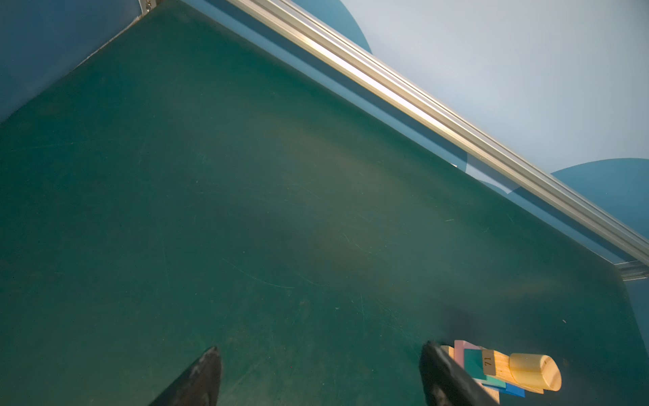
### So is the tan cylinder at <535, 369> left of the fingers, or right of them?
right

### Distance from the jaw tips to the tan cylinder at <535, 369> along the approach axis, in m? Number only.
0.082

